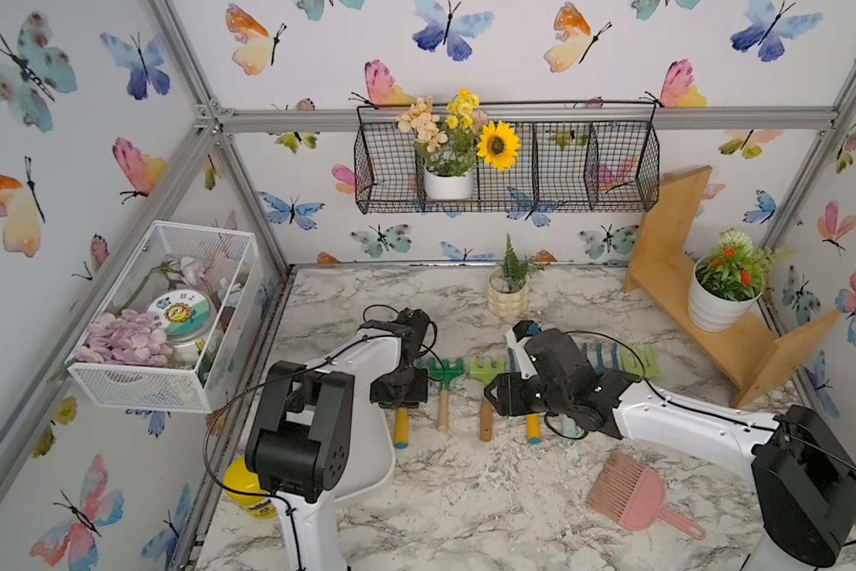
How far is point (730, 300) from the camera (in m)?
0.90
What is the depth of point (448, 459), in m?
0.92
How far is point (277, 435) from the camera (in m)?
0.53
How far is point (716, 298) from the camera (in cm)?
92.3
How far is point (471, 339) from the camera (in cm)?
110.3
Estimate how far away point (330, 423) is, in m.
0.53
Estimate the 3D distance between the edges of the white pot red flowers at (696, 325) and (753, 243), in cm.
18.3
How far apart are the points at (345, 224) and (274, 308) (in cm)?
27.2
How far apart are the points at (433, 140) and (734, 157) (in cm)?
63.2
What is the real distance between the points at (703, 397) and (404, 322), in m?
0.62
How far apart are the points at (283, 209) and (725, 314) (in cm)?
97.0
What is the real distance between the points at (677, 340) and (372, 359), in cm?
71.0
